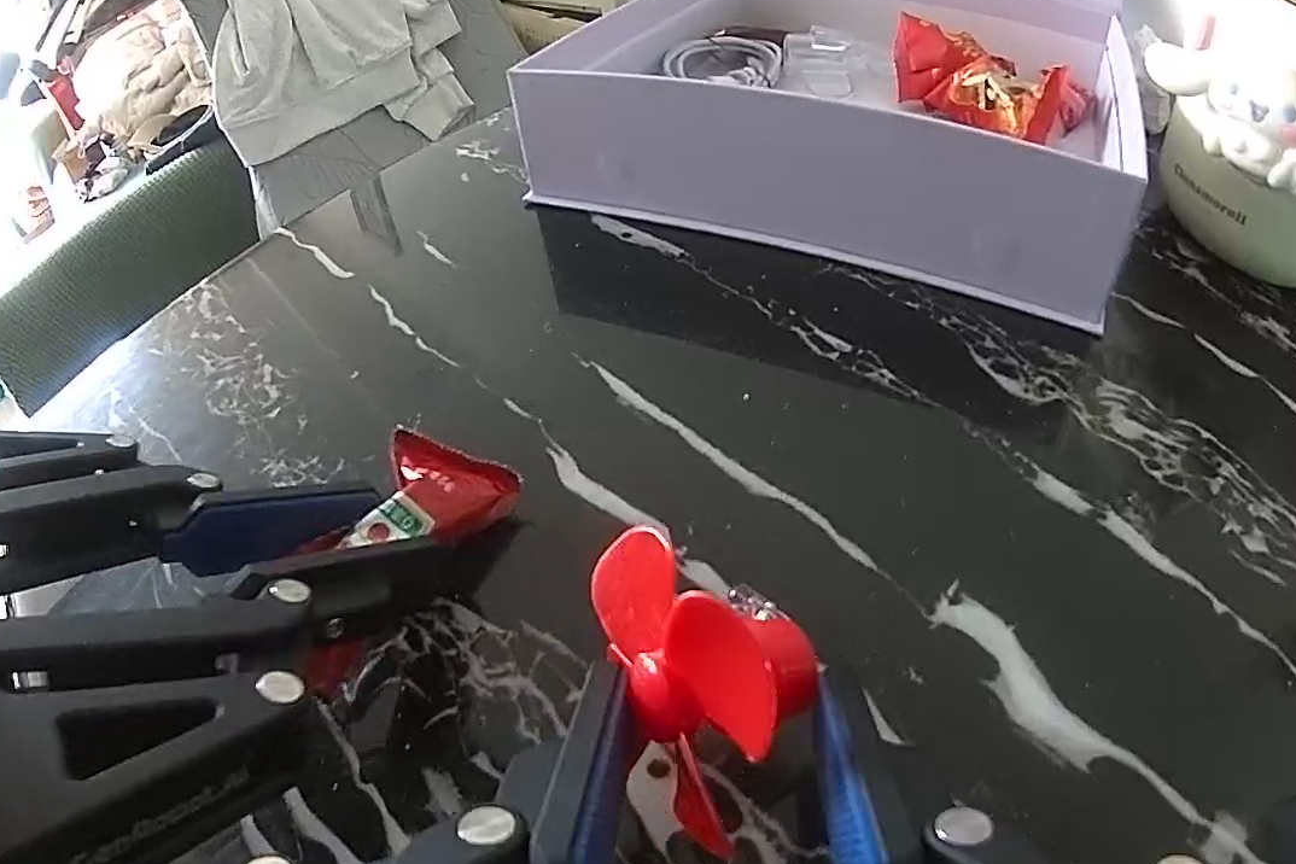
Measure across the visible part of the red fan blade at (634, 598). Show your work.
Actual size ≈ 2.1 cm
Edge pixels: (634, 527), (634, 658)
Apparent size = 658 − 527 = 131 px
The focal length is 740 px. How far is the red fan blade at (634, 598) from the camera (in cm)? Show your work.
Distance = focal length × actual size / apparent size = 740 × 2.1 / 131 = 11.9 cm
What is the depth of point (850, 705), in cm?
10.3
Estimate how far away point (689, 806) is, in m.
0.125
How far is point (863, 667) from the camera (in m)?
0.157
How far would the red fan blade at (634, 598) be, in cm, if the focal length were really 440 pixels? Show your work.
Distance = focal length × actual size / apparent size = 440 × 2.1 / 131 = 7.1 cm
